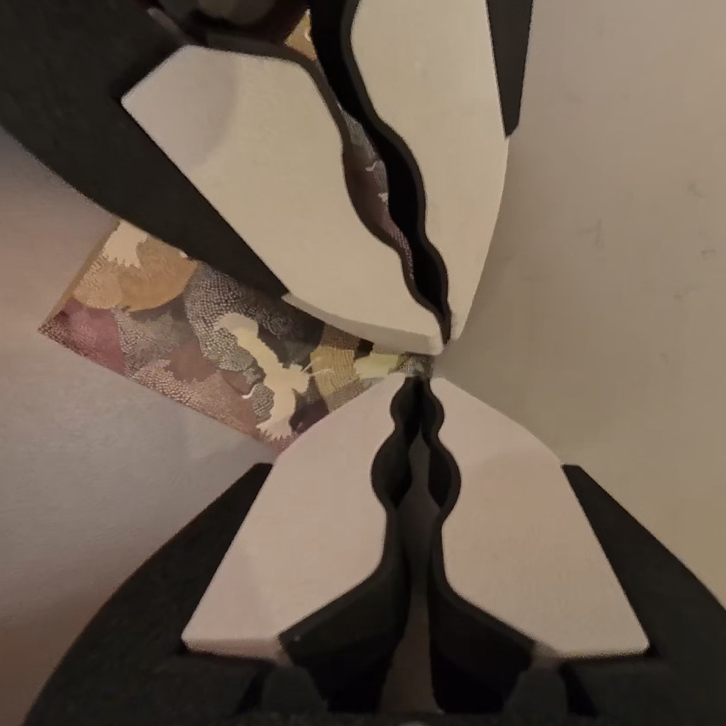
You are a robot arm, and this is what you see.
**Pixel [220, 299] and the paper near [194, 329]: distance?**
The distance is about 1.2 centimetres.

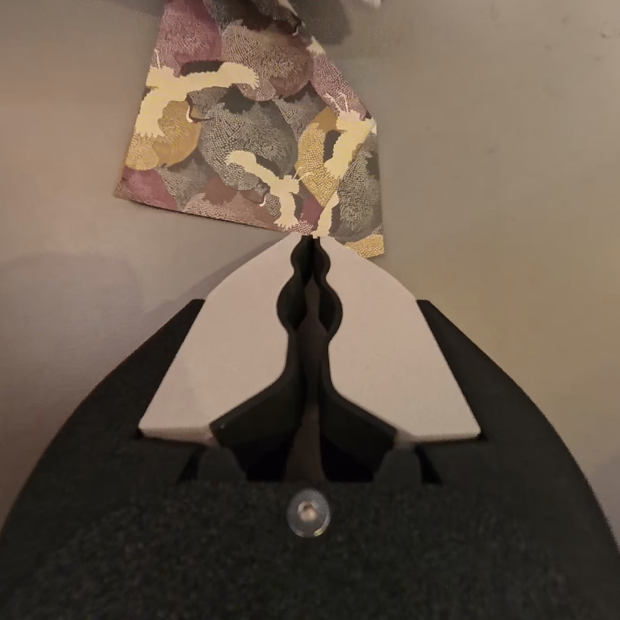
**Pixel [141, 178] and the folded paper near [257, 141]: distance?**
The distance is about 4.9 centimetres.

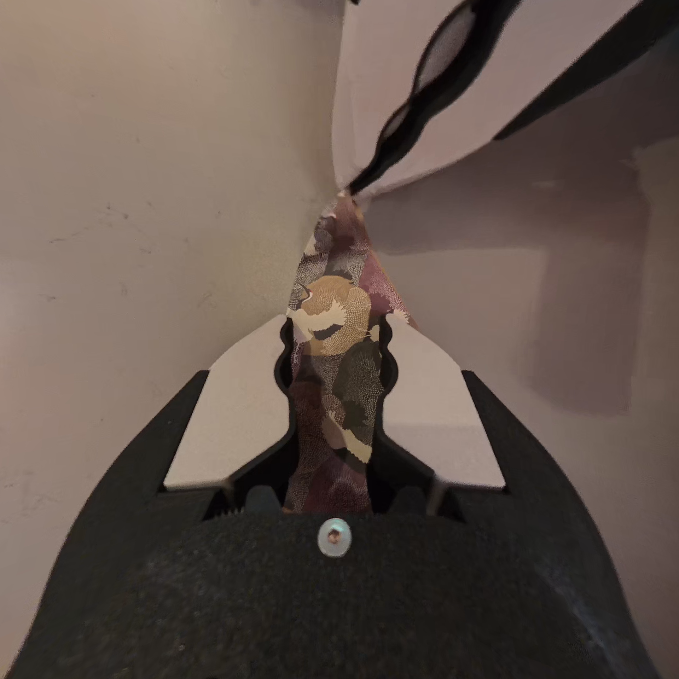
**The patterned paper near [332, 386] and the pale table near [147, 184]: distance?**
The distance is about 14.8 centimetres.

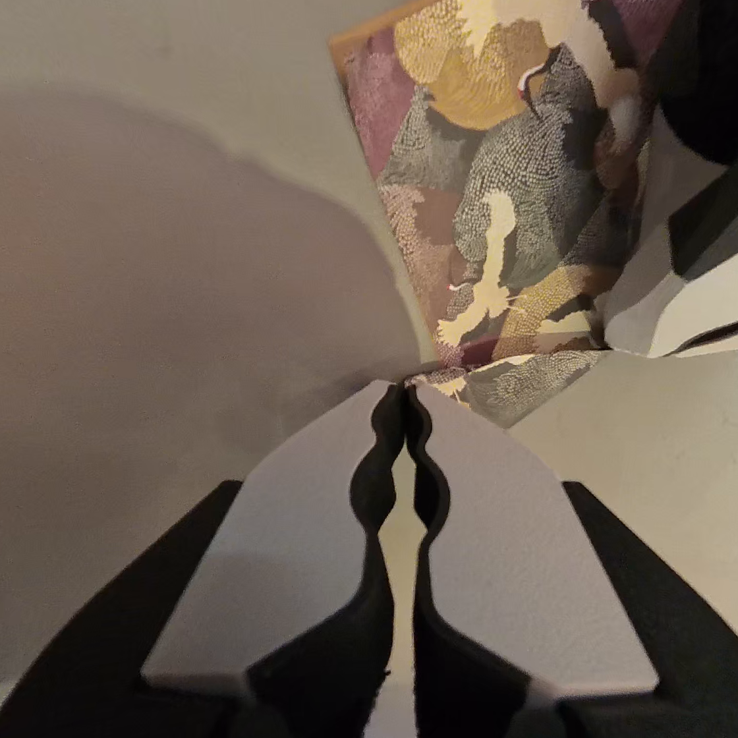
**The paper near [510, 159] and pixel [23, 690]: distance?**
The distance is about 13.2 centimetres.

